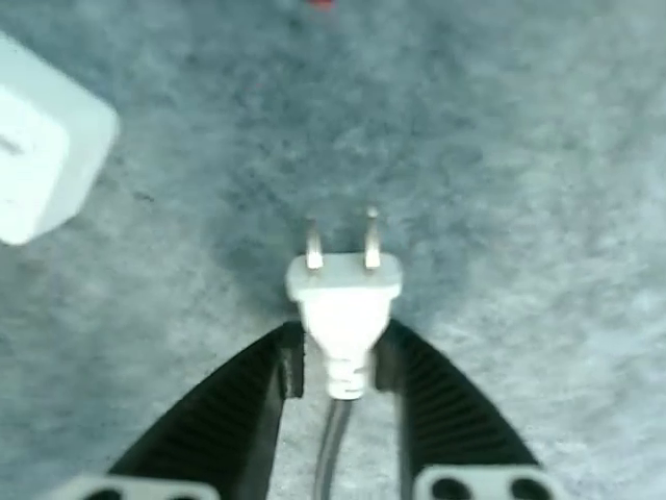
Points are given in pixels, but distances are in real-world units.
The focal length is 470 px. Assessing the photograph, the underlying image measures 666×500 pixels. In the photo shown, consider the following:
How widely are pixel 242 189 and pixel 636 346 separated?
99mm

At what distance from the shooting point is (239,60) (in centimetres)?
8.9

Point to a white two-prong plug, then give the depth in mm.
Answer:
[343, 297], 100 mm

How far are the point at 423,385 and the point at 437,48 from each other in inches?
2.61

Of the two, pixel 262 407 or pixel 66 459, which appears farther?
pixel 66 459

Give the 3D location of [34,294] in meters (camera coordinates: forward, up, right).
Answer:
(0.119, -0.011, -0.078)

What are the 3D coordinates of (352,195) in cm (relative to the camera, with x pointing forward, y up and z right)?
(9.9, 1.2, 0.2)

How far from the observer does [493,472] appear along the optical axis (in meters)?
0.08

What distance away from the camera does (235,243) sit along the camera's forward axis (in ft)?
0.35

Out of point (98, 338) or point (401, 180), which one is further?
point (98, 338)

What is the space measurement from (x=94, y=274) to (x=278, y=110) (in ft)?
0.21

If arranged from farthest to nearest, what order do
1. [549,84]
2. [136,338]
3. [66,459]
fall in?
1. [66,459]
2. [136,338]
3. [549,84]

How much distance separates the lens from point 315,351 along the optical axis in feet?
0.39

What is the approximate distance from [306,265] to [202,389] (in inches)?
1.33

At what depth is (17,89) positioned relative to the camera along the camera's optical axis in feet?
0.26

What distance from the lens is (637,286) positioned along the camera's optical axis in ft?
0.34

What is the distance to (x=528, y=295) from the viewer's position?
0.11m

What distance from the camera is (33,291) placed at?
118 millimetres
